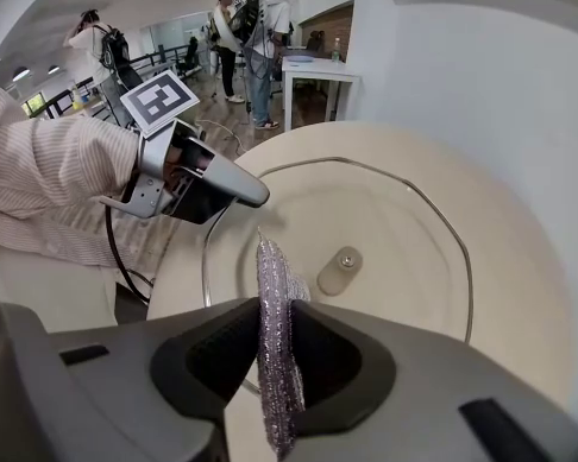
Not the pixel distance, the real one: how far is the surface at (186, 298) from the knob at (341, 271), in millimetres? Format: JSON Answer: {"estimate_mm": 201}
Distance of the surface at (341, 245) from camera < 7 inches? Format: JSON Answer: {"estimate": false}
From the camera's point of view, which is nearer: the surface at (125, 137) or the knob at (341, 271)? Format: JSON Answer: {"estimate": "surface at (125, 137)"}
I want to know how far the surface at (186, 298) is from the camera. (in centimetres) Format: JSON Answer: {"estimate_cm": 20.7}
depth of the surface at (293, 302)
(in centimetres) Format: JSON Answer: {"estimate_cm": 10.7}
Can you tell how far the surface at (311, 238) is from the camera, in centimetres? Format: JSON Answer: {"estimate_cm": 26.1}
